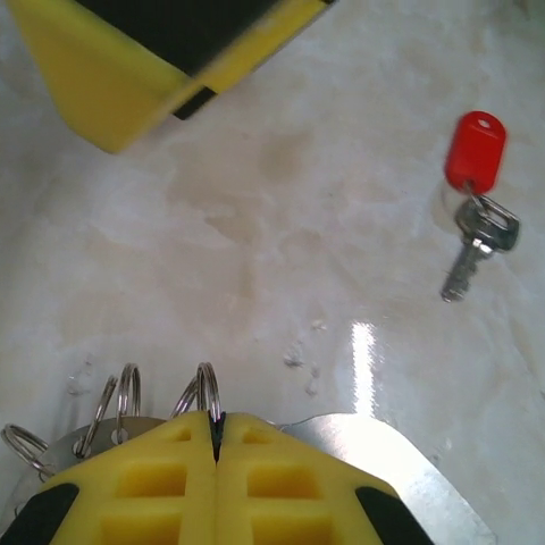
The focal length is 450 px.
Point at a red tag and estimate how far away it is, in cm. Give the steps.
Position in the image: (479, 139)
Endpoints: (451, 146), (501, 159)
Span in the image = sqrt((501 - 451)^2 + (159 - 146)^2) = 52 px
Actual span: about 2.2 cm
Depth = focal length * actual span / span in the image = 450 * 2.2 / 52 = 19.0 cm
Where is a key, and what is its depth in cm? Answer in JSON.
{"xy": [489, 227], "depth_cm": 18.1}
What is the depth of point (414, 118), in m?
0.203
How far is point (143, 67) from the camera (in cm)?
6.9
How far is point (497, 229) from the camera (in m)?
0.181
